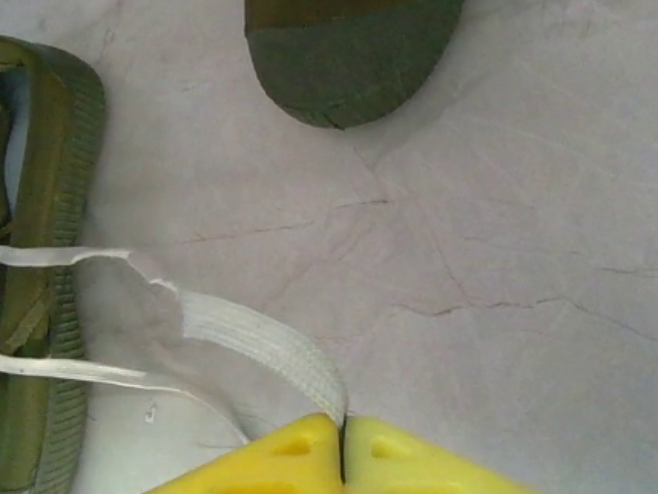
Q: Which of pixel x=316, y=309 and pixel x=181, y=40 is at the greater distance from the camera? Tell me briefly.
A: Pixel x=181, y=40 is the farther one.
Q: Relative to the camera, is pixel x=625, y=441 farther off than pixel x=63, y=378?
A: No
Q: Is pixel x=456, y=48 farther from the camera than pixel x=198, y=134, or is it the other way around? Tell me briefly.
A: Looks like pixel x=198, y=134.
